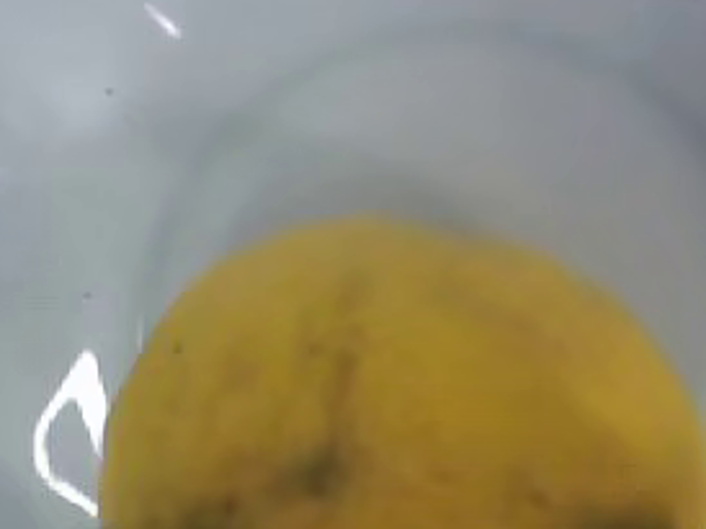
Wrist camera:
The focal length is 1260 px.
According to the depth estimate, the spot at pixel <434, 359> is 11.3 cm from the camera.
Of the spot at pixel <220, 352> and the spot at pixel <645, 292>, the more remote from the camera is the spot at pixel <645, 292>.
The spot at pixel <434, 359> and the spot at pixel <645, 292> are 6.5 cm apart.
